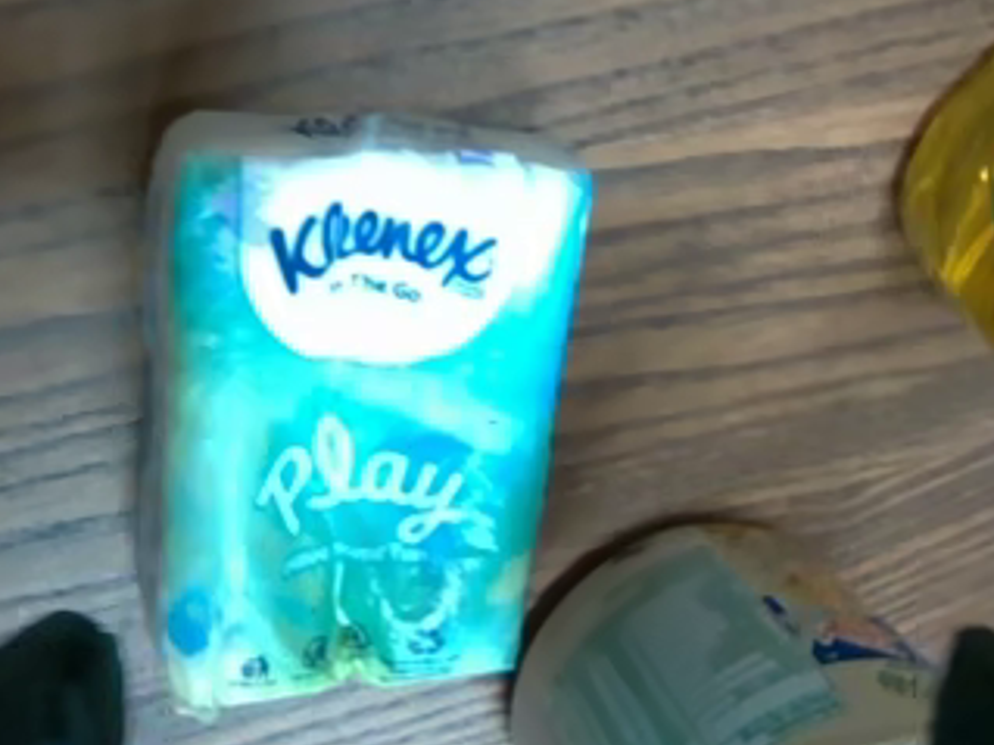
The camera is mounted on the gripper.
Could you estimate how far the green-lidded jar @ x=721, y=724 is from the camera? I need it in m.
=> About 0.137 m
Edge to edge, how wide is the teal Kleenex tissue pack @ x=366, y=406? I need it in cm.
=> About 5.0 cm
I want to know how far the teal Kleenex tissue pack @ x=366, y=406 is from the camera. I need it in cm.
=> About 12.0 cm
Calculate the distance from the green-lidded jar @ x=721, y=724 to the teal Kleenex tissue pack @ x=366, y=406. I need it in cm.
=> About 6.6 cm
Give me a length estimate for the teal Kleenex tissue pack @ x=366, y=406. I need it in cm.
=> About 7.2 cm
